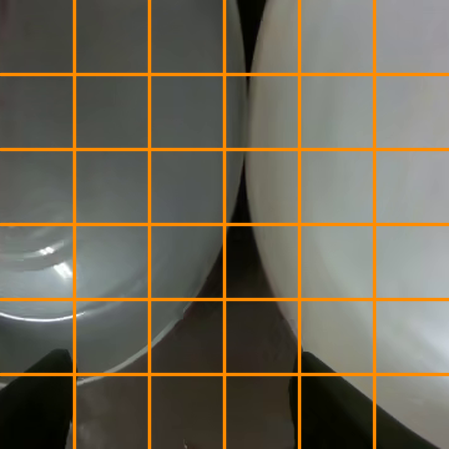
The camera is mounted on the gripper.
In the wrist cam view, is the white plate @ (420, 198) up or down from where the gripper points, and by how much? In the wrist view, the vertical jog that puts the tool tip in line with the white plate @ (420, 198) is 3.2 cm up.
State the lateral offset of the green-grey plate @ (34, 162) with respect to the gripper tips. I need to move sideways to line up with the green-grey plate @ (34, 162), and the move is 5.1 cm to the left.
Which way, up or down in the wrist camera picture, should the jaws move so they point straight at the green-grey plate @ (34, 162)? For pointing at the green-grey plate @ (34, 162), the required shift in the wrist image is up.
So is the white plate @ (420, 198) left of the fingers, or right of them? In the photo, the white plate @ (420, 198) is found to the right of the gripper.
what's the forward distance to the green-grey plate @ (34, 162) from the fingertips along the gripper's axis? Counting only the direction the gripper points, the green-grey plate @ (34, 162) is ahead of the jaw tips by 6.4 cm.
